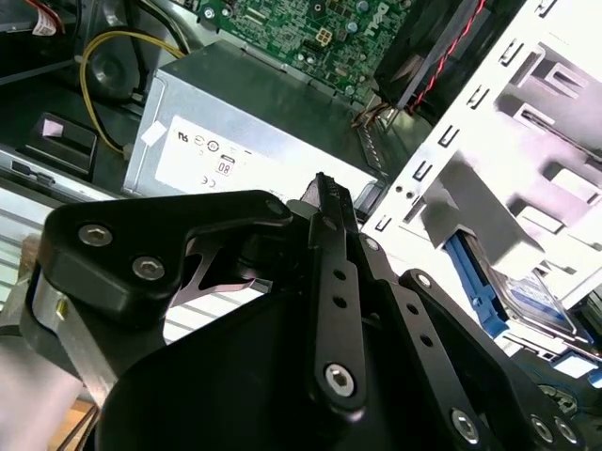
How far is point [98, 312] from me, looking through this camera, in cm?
7.2 centimetres
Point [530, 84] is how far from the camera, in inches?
12.8 inches
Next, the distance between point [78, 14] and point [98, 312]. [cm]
30.1 centimetres
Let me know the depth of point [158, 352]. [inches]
2.5 inches
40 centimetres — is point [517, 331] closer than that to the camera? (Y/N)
Y
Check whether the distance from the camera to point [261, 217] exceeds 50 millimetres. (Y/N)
Y
